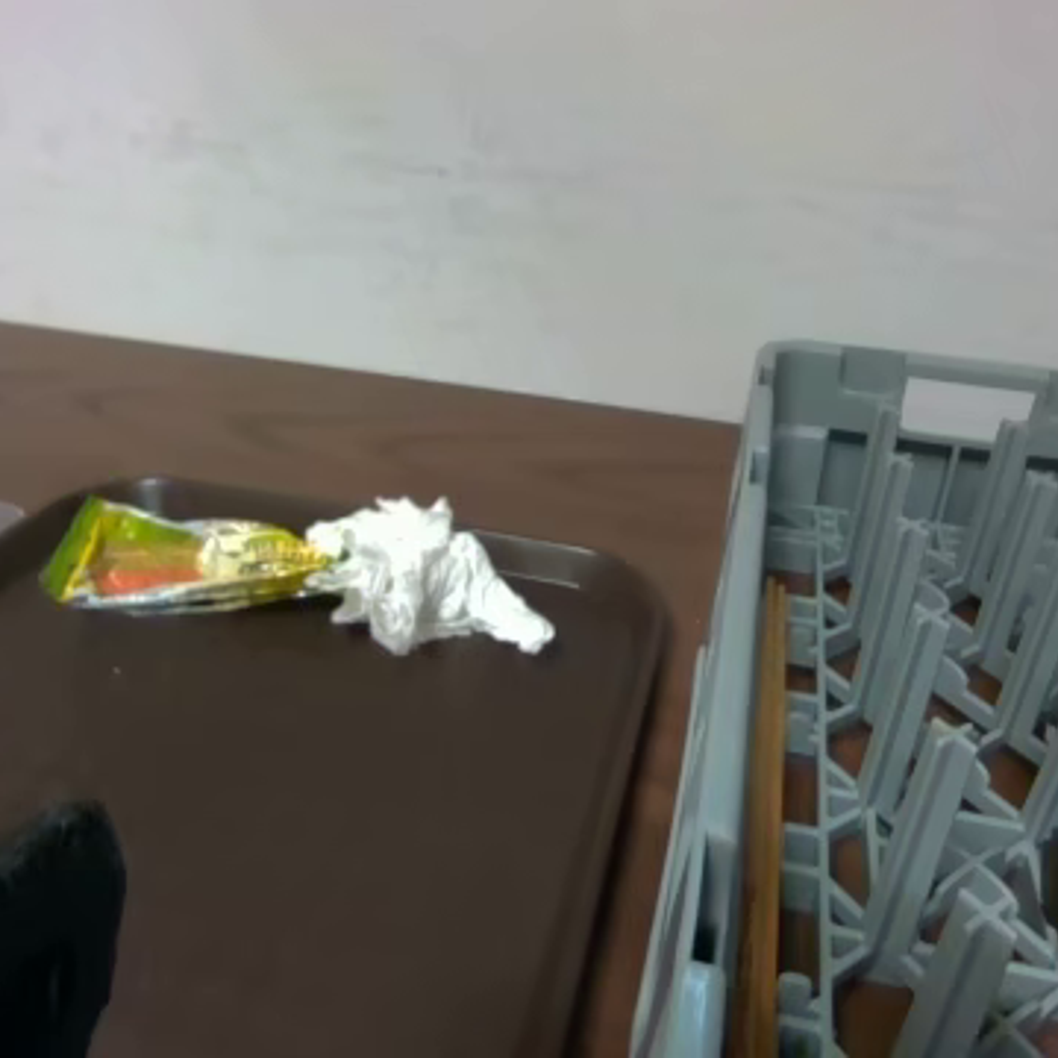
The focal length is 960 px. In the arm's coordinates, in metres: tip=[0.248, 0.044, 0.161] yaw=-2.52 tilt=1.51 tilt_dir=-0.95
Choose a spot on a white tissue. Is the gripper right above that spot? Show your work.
White tissue: at (418, 583)
Where the gripper would land: below the image
Offset right in the image ≈ -0.061 m
Offset up in the image ≈ 0.262 m
Image right, in the arm's axes = (cos(yaw), sin(yaw)) = (cos(-2.52), sin(-2.52)) = (-0.813, -0.582)
Image up, in the arm's axes = (-sin(yaw), cos(yaw)) = (0.582, -0.813)
Move = offset right × image right + offset up × image up = -0.061 × (-0.813, -0.582) + 0.262 × (0.582, -0.813) = (0.202, -0.178) m
Target = tip + move = (0.248, 0.044) + (0.202, -0.178) = (0.450, -0.134) m
Length of the move = √(0.202² + (-0.178)²) = 0.269 m
Lined up (within 0.02 m)? 0.269 ≥ 0.02, so no
